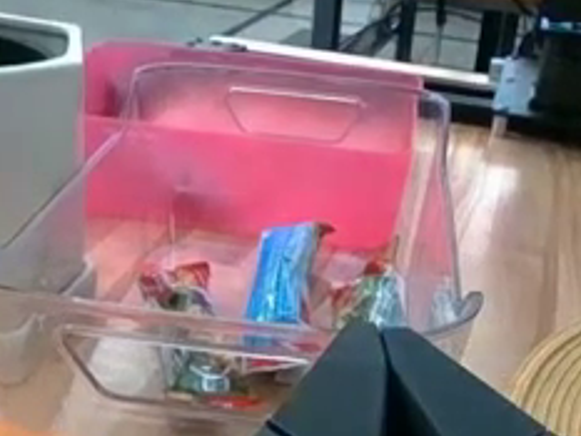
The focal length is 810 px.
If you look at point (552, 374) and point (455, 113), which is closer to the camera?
point (552, 374)

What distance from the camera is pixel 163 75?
1.759 feet

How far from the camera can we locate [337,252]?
475mm

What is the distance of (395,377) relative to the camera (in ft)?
0.28

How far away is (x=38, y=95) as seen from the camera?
1.067ft

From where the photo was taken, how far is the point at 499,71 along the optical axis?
81.8 centimetres

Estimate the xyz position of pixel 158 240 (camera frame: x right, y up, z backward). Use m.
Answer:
(-0.080, -0.014, -0.494)

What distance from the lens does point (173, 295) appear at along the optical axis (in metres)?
0.41

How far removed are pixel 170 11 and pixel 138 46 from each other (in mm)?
3247

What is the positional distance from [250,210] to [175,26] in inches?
120.48

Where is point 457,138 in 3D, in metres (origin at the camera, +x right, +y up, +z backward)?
(0.146, 0.070, -0.701)

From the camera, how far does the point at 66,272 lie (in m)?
0.39

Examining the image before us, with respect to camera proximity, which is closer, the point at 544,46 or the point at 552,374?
the point at 552,374

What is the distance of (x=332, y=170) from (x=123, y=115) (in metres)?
0.16

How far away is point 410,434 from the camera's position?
81 mm

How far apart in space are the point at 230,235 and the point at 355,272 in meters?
0.09
